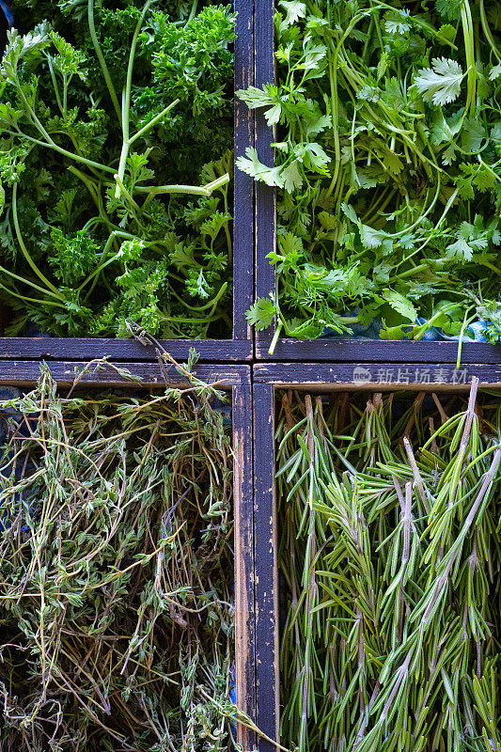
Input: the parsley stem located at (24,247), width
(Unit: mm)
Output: approximately 3 millimetres
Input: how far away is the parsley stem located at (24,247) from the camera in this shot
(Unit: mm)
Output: approximately 477 millimetres
